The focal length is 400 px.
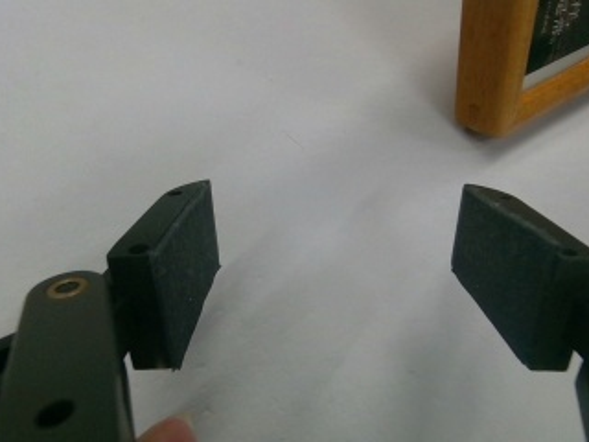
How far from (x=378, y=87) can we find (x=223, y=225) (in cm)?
9.3

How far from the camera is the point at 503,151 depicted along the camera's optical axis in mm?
157

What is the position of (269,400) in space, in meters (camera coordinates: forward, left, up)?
(0.105, 0.006, -0.047)

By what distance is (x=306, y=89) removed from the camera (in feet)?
0.55

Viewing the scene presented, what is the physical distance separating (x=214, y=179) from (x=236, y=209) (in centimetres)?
1.4

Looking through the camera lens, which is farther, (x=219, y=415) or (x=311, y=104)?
(x=311, y=104)

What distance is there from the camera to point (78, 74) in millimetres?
159

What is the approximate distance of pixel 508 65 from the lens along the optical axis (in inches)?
5.19

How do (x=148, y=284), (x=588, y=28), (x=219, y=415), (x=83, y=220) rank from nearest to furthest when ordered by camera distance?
(x=148, y=284)
(x=219, y=415)
(x=83, y=220)
(x=588, y=28)

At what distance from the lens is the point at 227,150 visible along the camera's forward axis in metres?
0.15

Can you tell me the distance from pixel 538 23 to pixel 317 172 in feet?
0.30

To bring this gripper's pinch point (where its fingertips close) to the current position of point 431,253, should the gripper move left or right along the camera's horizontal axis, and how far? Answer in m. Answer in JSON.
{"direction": "right", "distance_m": 0.037}

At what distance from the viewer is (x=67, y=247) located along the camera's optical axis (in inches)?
4.82

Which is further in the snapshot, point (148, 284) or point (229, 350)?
point (229, 350)

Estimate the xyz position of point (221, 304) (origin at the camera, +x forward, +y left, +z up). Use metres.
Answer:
(0.117, 0.021, -0.024)

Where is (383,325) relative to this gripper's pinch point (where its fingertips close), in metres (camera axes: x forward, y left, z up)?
(0.010, -0.018, -0.035)

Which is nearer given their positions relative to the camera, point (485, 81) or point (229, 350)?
point (229, 350)

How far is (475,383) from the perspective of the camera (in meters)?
0.11

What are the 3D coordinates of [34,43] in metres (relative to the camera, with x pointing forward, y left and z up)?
(0.166, 0.106, 0.073)

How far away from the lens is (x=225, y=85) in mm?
163

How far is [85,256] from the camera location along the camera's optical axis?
0.12m

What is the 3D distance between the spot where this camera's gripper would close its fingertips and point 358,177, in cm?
4.2

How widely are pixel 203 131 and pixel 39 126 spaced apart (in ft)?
0.19

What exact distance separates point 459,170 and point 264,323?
94 millimetres

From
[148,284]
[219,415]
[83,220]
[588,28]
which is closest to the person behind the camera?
[148,284]

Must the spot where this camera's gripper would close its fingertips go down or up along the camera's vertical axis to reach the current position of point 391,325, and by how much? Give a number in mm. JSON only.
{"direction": "down", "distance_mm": 35}

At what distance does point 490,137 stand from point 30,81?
0.18 meters
